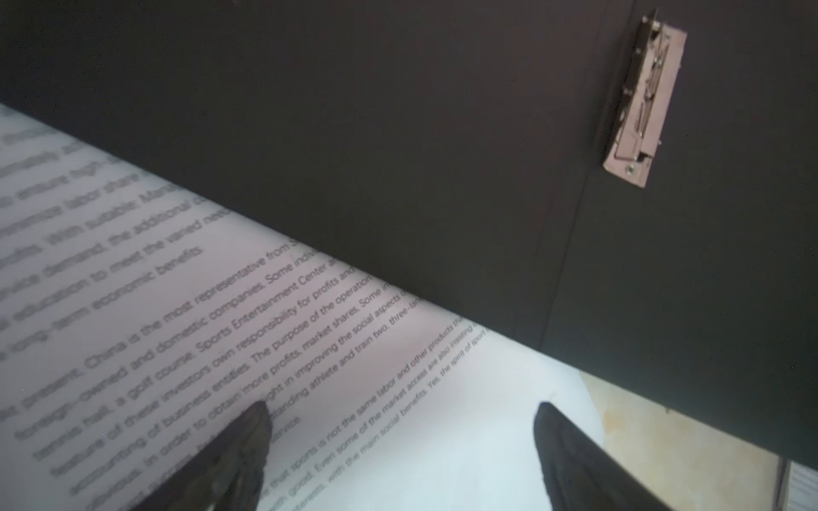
Scanning the photo from its right edge to its left, does the centre come before or after the metal clip at (x=660, y=39)?
after
Splitting the image down the middle and listing items per half, on which half's list, left or right, does the paper at (x=171, y=314) appear?
left
